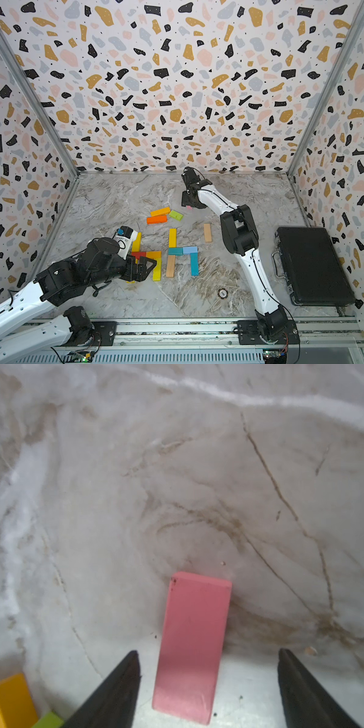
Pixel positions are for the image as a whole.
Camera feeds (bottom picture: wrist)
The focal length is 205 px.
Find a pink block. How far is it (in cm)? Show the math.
Pixel: (191, 647)
Opposite edges: (161, 642), (221, 652)
Size in pixels = √((221 − 161)² + (652 − 642)²) = 61 px
Real size ≈ 2.8 cm
Depth = focal length × real size / size in pixels = 205 × 2.8 / 61 = 9.4 cm
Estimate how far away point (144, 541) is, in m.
0.11
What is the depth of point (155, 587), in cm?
11.0
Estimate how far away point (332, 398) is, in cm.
9.8
